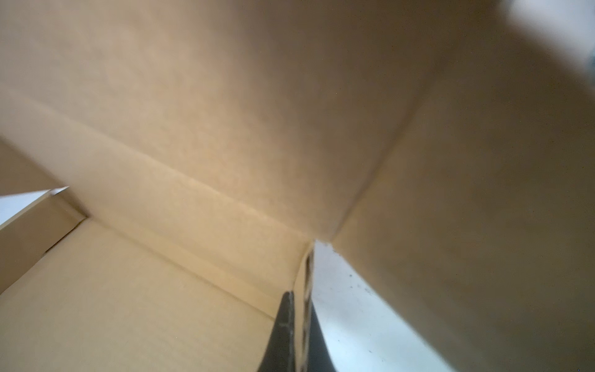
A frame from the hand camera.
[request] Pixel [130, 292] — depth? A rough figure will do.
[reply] About 217 mm
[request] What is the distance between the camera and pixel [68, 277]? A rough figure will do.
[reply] About 219 mm
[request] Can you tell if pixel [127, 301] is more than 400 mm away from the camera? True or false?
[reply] False
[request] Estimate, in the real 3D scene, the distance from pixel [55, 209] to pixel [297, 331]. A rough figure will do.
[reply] About 310 mm
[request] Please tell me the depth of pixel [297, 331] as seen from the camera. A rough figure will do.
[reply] About 73 mm
